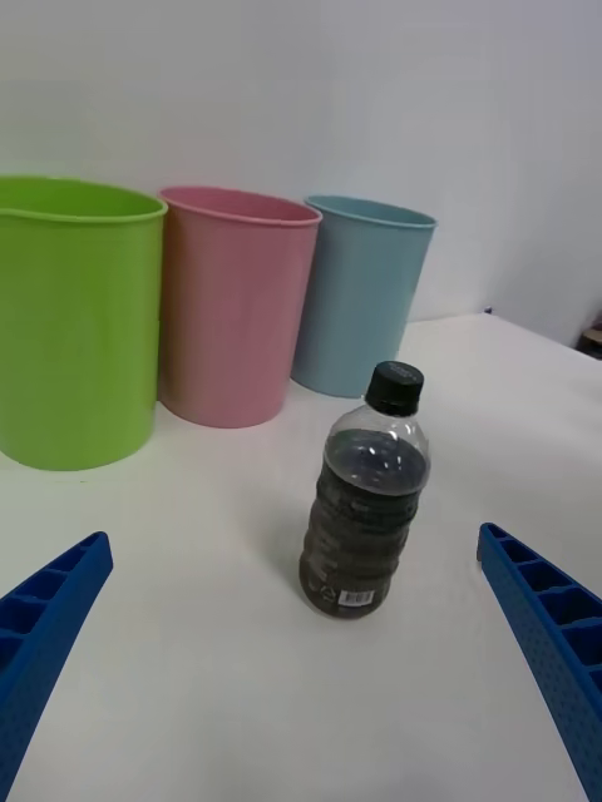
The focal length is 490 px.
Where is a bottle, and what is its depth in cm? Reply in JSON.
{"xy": [365, 501], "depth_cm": 29.6}
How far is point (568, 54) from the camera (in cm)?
80.5
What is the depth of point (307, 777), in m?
0.259
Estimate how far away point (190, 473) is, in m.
0.468
